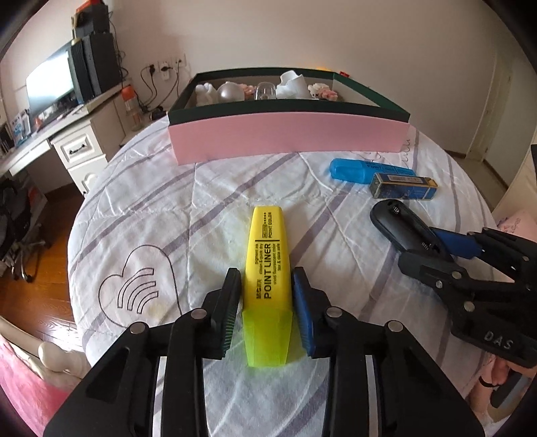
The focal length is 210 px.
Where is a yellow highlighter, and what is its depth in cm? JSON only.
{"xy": [267, 269], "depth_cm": 11.0}
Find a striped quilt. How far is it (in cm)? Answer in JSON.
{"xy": [168, 208], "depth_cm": 15.4}
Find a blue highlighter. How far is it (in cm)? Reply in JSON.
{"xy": [356, 169], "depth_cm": 17.2}
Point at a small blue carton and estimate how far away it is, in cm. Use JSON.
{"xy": [403, 186], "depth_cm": 15.6}
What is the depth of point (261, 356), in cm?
8.5
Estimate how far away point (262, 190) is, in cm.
16.8
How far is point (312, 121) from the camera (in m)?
0.185
